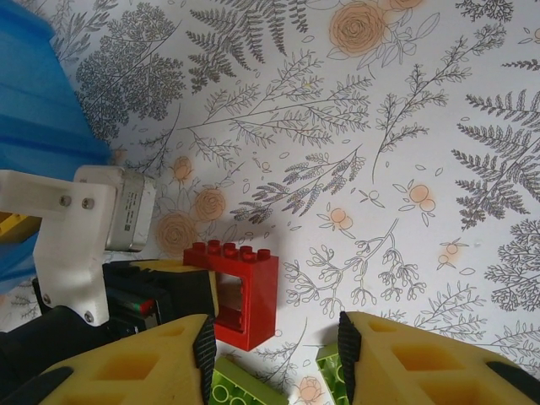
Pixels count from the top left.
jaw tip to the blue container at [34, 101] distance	10.5 in
